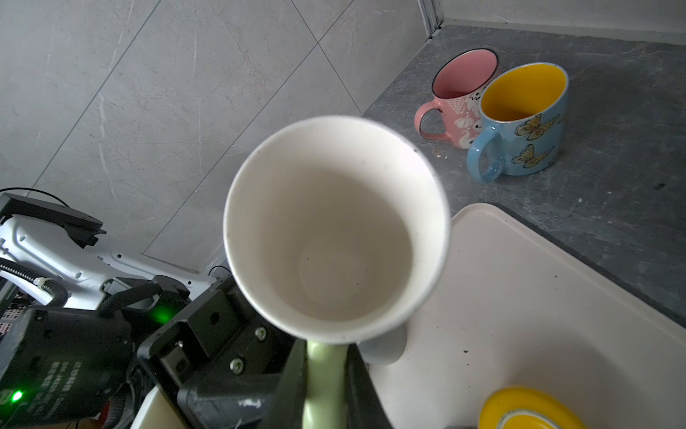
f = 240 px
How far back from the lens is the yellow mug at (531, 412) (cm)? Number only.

19.2

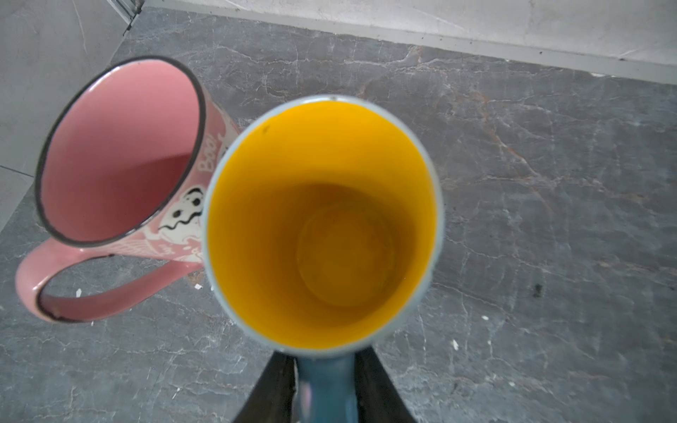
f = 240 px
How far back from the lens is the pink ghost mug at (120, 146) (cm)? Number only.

13.5

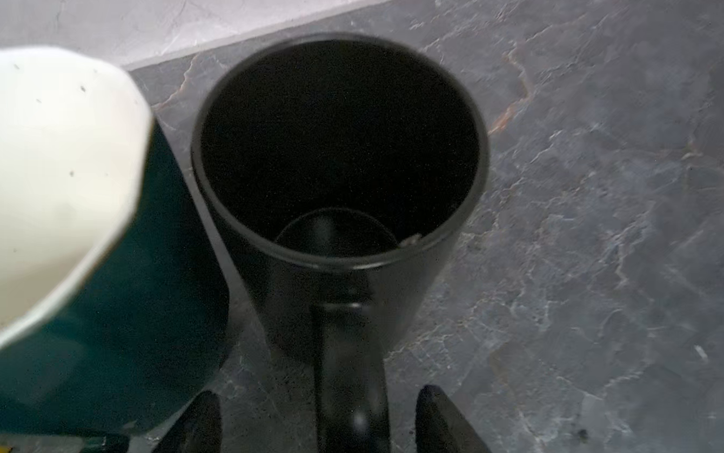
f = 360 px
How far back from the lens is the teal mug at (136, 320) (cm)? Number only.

7.4

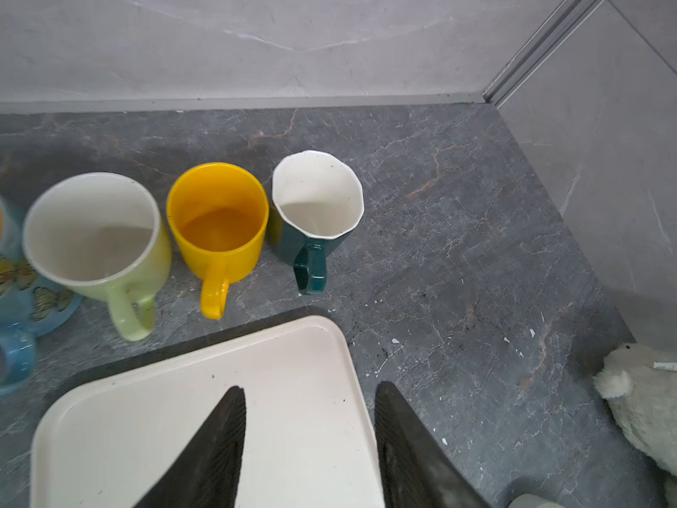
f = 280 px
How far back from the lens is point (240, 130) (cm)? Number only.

37.3

